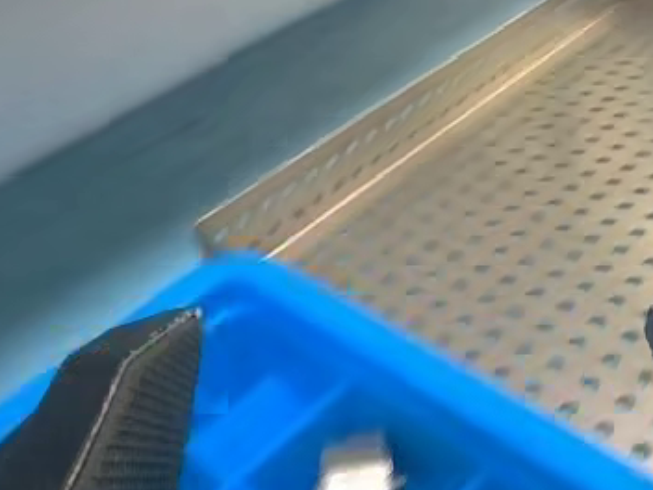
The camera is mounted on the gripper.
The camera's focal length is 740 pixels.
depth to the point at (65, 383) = 76 mm
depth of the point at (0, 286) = 411 mm
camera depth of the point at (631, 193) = 355 mm
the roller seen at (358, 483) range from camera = 203 mm
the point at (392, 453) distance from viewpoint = 225 mm
